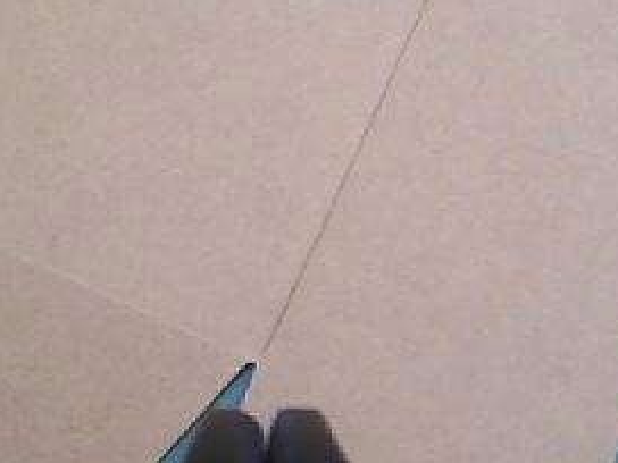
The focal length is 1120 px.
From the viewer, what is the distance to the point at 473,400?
317mm

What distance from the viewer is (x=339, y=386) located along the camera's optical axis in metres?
0.316

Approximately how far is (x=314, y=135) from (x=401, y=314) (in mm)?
61

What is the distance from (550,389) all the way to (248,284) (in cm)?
8.9

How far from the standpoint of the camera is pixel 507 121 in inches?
13.54

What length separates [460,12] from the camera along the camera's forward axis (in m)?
0.355

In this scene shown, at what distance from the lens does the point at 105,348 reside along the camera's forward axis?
316mm

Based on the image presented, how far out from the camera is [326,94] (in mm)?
345

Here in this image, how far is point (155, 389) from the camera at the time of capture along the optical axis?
313 mm

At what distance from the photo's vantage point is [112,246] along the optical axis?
0.326 m

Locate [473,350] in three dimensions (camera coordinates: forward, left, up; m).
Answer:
(0.321, -0.046, -0.034)

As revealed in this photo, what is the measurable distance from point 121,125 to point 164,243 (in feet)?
0.133

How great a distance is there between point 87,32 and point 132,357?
10.5cm

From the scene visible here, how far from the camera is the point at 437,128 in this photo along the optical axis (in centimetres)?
34.3

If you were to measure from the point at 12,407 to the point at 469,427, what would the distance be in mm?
126

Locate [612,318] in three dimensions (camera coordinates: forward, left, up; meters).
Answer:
(0.325, -0.086, -0.025)

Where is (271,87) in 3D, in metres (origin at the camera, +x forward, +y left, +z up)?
(0.345, 0.012, 0.045)

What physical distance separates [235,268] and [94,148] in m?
0.057
